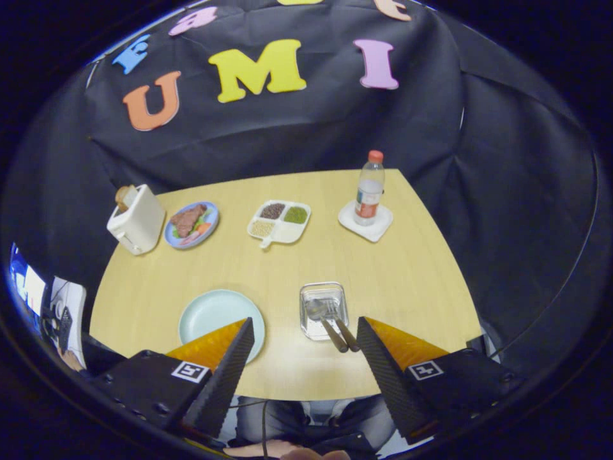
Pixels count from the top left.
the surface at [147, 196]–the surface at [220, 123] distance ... 423 millimetres
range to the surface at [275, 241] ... 513 millimetres
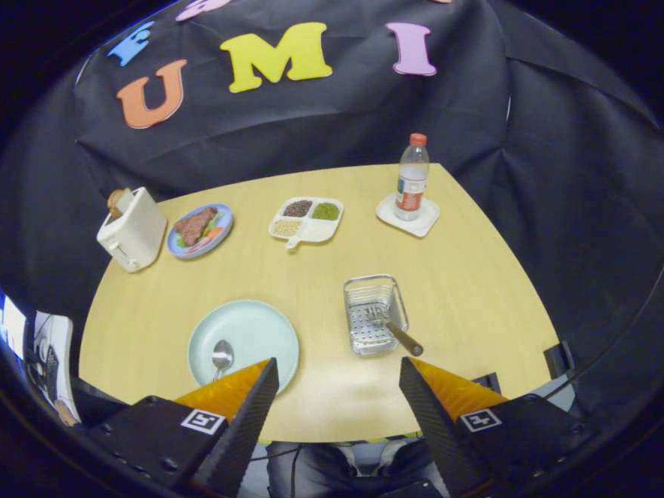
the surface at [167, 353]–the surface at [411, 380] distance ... 469 millimetres
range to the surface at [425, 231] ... 488 millimetres
